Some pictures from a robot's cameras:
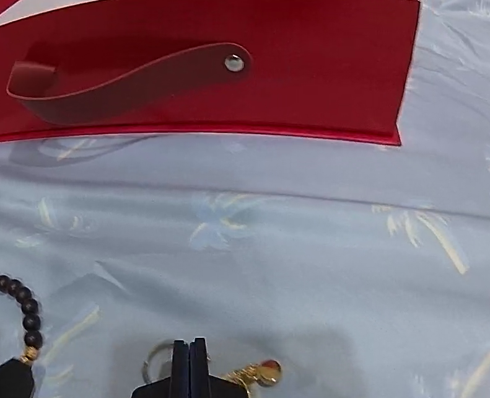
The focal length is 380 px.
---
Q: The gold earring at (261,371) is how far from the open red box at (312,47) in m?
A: 0.154
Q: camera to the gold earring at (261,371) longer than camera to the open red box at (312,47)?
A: no
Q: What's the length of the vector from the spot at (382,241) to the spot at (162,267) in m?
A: 0.097
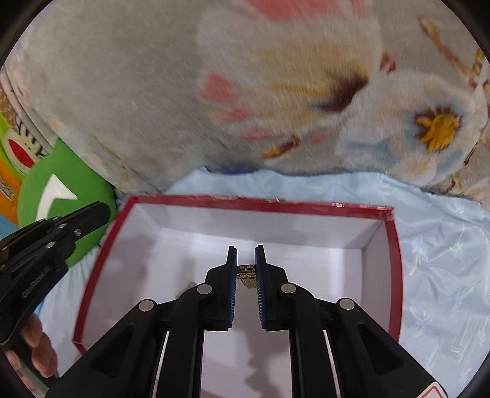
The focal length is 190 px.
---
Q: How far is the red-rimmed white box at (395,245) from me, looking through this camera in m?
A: 0.117
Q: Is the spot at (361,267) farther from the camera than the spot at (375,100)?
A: yes
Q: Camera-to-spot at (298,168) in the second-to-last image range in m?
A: 0.203
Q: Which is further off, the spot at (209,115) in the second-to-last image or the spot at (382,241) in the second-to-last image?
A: spot at (209,115) in the second-to-last image
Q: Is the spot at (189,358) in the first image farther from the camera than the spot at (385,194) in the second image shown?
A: no
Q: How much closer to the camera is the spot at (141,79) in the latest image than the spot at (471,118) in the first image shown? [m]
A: 0.099
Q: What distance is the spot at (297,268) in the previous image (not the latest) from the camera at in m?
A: 0.155
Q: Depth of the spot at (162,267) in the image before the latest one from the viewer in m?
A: 0.157
